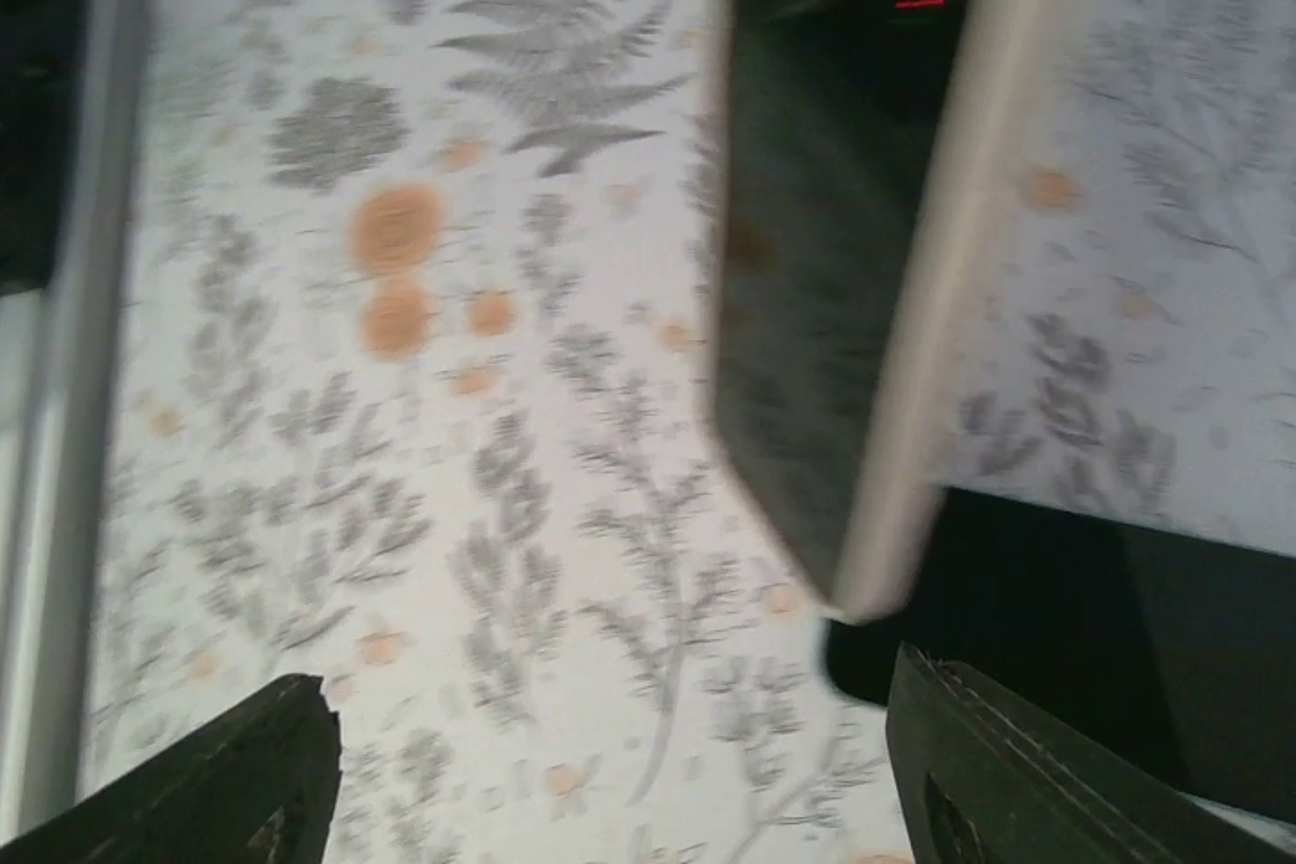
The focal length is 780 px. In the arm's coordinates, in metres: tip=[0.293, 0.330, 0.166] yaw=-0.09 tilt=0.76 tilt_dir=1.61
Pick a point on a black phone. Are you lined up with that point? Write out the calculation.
Black phone: at (1214, 666)
Going straight down, the gripper lands at: (694, 696)
Error right in the picture ≈ 0.144 m
Error up in the picture ≈ 0.008 m
Picture right, in the arm's axes = (cos(yaw), sin(yaw)) = (cos(-0.09), sin(-0.09)) = (0.996, -0.090)
Picture up, in the arm's axes = (-sin(yaw), cos(yaw)) = (0.090, 0.996)
Move = error right × picture right + error up × picture up = 0.144 × (0.996, -0.090) + 0.008 × (0.090, 0.996) = (0.144, -0.005) m
Target = tip + move = (0.293, 0.330) + (0.144, -0.005) = (0.437, 0.325) m
Distance to move = √(0.144² + (-0.005)²) = 0.144 m
Lined up (within 0.02 m)? 0.144 ≥ 0.02, so no
